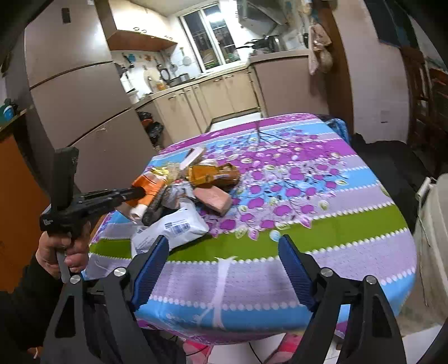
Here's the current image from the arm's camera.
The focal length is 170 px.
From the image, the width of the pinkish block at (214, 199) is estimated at 3 centimeters.
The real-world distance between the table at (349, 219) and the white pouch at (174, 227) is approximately 23 centimeters.
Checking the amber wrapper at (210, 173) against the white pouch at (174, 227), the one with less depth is the white pouch.
